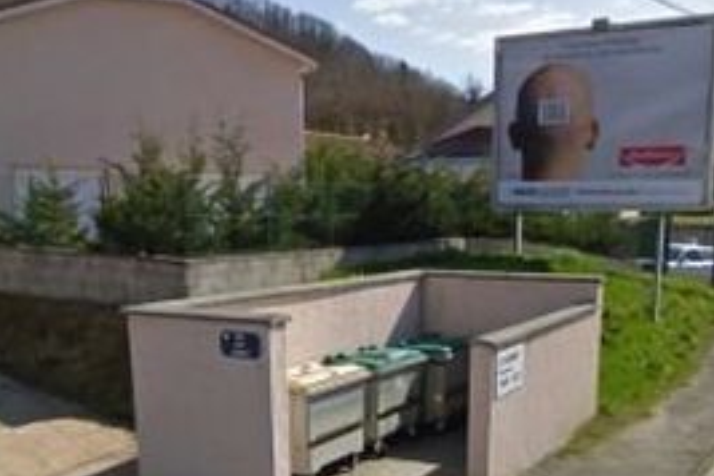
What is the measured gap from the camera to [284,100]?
21.3 m

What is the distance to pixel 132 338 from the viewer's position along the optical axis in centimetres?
633

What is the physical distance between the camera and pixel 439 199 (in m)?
16.0

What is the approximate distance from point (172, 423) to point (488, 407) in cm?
221

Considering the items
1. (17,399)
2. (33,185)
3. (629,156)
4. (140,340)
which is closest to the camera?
(140,340)

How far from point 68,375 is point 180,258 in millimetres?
1799

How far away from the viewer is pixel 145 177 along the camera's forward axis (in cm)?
1082

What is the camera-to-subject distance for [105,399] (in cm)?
892

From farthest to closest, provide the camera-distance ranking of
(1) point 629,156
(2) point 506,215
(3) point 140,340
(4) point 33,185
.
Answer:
(2) point 506,215 → (1) point 629,156 → (4) point 33,185 → (3) point 140,340

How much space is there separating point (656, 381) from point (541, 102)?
558 centimetres

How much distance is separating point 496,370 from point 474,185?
36.0 ft

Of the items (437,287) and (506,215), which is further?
(506,215)

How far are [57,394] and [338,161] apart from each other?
7.68 meters

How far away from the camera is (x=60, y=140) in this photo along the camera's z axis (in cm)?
1842

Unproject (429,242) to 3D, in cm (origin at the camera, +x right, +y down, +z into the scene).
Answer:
(131, 9, 1588)

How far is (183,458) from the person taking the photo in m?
6.12

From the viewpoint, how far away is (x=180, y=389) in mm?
6097

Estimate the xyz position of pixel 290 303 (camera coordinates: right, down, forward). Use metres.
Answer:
(-0.61, 0.61, 8.22)

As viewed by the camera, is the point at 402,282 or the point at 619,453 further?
the point at 402,282

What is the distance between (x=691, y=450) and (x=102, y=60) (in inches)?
582

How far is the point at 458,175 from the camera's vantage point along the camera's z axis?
17.3 meters

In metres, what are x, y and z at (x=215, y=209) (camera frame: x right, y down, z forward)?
(-1.76, -0.33, 11.31)

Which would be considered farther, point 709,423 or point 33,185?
point 33,185
